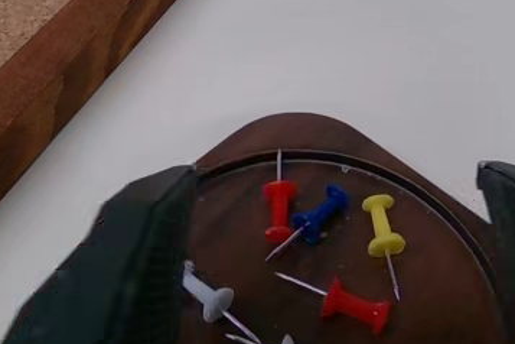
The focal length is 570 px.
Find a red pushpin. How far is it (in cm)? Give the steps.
Position in the image: (341, 301)
Opposite edges: (274, 272), (386, 323)
Size in pixels = sqrt((386 - 274)^2 + (323 - 272)^2) = 123 px
Actual size ≈ 2.6 cm
Distance from the camera = focal length * actual size / size in pixels = 570 * 2.6 / 123 = 12.0 cm
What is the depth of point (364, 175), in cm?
13.7
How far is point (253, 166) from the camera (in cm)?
13.9
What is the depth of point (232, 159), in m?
0.139
